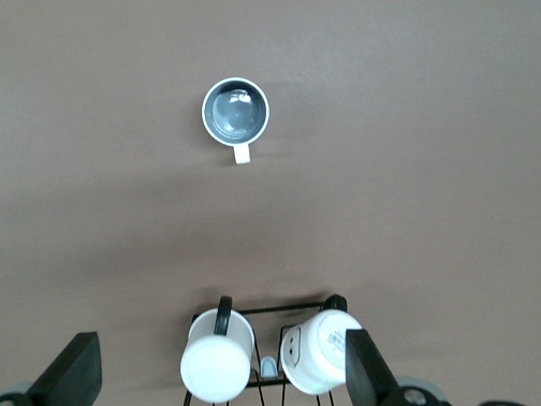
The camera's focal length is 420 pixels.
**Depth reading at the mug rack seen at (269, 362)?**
Roughly 51.9 cm

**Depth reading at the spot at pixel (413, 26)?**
Roughly 57.6 cm

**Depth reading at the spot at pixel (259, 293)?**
Roughly 65.4 cm

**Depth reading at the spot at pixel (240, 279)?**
Roughly 64.8 cm

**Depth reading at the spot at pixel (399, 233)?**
Roughly 64.1 cm

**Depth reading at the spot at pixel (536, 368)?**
Roughly 70.1 cm

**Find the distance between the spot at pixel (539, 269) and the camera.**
Roughly 66.2 cm

